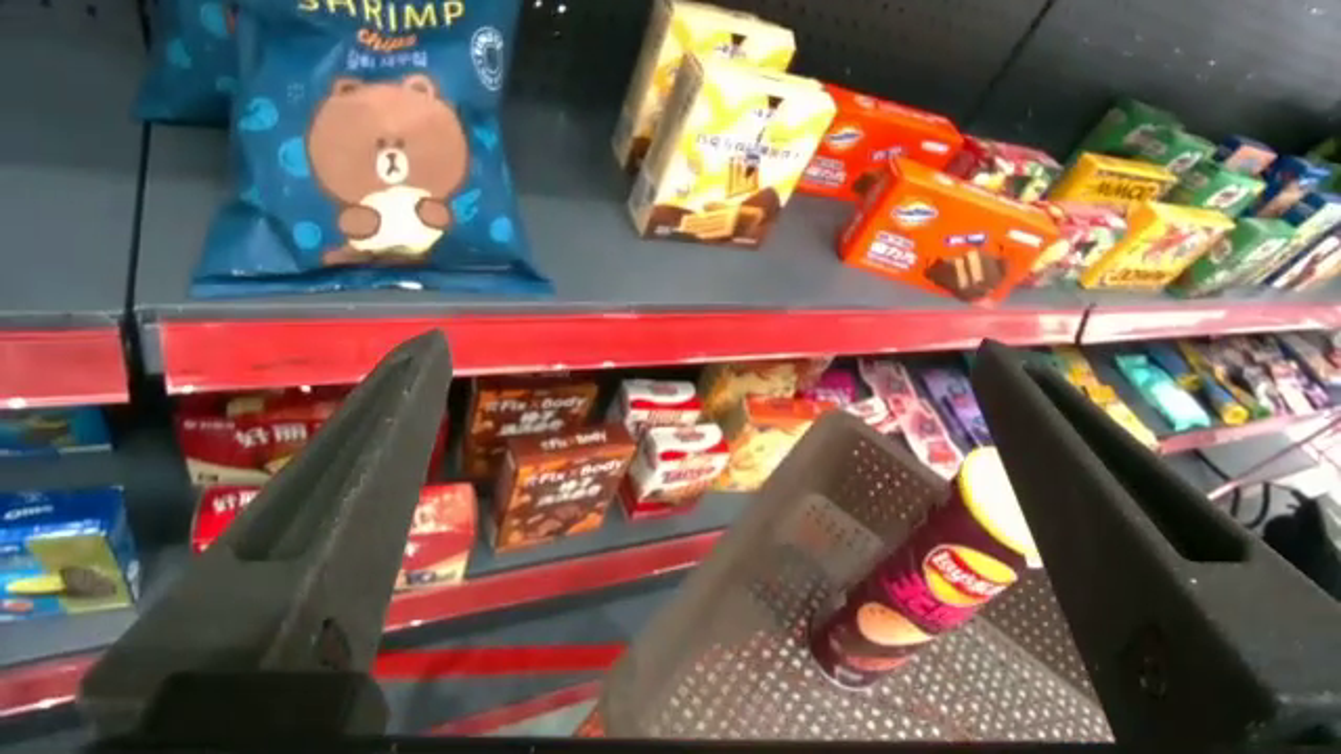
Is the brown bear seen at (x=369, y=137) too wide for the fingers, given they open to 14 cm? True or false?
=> false
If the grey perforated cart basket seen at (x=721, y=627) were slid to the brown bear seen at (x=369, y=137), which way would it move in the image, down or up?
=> up
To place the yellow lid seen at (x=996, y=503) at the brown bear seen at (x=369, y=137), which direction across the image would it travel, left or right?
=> left
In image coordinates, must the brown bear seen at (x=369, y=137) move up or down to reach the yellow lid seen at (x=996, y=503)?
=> down
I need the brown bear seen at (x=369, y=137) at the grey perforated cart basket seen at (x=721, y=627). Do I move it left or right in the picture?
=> right
